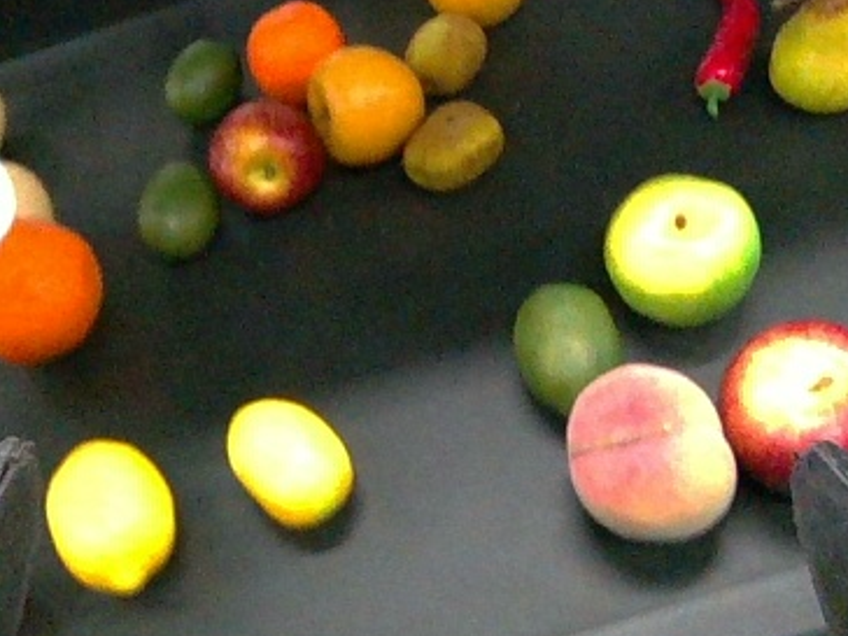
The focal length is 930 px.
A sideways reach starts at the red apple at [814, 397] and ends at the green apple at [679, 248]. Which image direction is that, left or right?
left
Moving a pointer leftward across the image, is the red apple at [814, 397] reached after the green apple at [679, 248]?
no
